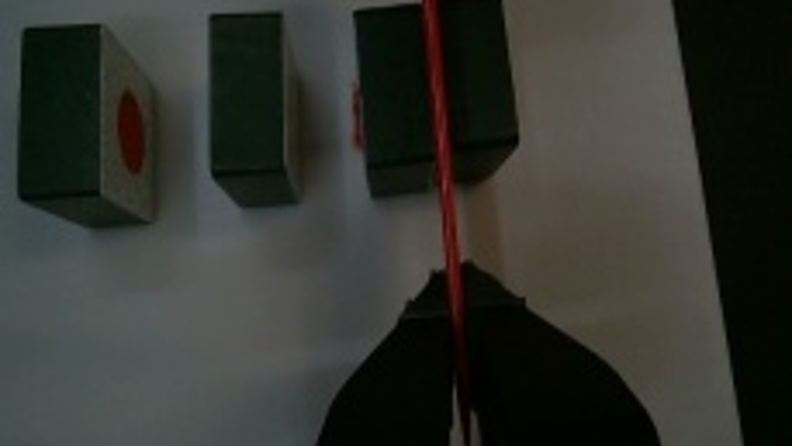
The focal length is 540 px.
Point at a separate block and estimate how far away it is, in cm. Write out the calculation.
Position in the image: (88, 136)
Opposite edges: (22, 126), (153, 126)
Size in the image = 153 − 22 = 131 px
Physical size ≈ 3.9 cm
Depth = focal length × physical size ÷ size in the image = 540 × 3.9 ÷ 131 = 16.1 cm
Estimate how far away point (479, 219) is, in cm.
19.8
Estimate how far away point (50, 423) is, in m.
0.175
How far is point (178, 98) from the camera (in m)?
0.192
